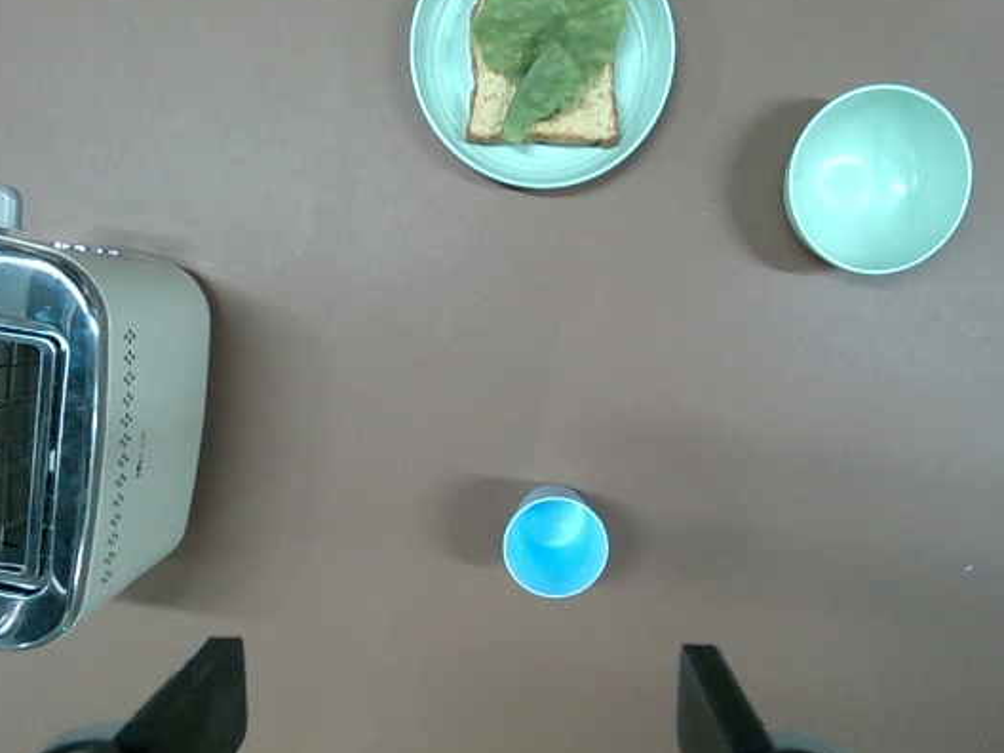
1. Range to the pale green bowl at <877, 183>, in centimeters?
Relative to the camera, the pale green bowl at <877, 183> sits at a depth of 57.6 centimeters.
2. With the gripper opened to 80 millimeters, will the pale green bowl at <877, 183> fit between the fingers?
no
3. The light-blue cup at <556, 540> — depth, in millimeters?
The light-blue cup at <556, 540> appears at a camera distance of 609 millimeters.
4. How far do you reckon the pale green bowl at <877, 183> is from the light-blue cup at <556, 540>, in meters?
The vector from the pale green bowl at <877, 183> to the light-blue cup at <556, 540> has a length of 0.382 meters.
